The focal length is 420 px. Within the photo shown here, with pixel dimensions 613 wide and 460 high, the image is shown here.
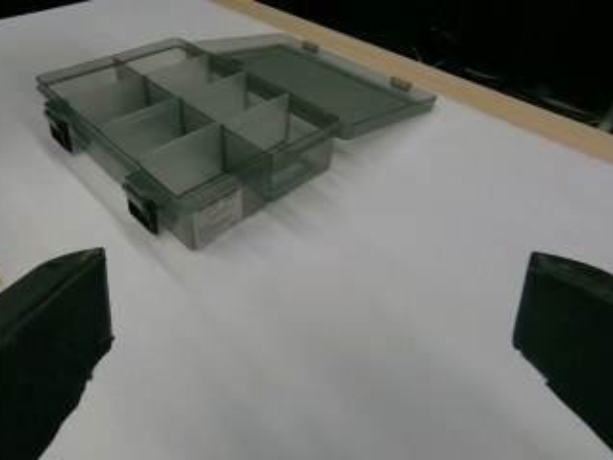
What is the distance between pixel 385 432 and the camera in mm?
181

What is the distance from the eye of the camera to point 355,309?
0.738ft

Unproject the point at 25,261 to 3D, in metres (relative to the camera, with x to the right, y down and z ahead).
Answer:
(-0.164, 0.019, 0.229)

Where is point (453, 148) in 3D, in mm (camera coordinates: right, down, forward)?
(115, -65, 341)

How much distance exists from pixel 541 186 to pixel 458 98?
0.16 metres

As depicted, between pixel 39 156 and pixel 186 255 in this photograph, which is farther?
pixel 39 156

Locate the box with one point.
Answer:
(190, 123)

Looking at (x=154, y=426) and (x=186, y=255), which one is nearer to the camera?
(x=154, y=426)

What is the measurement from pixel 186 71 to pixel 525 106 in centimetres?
33.3

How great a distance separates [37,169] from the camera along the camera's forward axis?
289mm

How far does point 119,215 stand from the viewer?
0.855 ft

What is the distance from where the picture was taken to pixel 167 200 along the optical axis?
222 mm

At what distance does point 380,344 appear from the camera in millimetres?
211

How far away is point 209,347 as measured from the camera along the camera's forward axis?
7.91 inches

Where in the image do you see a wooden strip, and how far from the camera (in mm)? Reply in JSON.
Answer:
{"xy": [535, 119], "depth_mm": 416}

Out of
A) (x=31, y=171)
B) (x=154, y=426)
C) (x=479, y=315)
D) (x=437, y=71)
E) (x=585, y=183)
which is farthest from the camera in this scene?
(x=437, y=71)

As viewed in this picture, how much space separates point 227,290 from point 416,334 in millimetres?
102

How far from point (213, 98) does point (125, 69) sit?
0.08m

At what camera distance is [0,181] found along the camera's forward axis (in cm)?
27.7
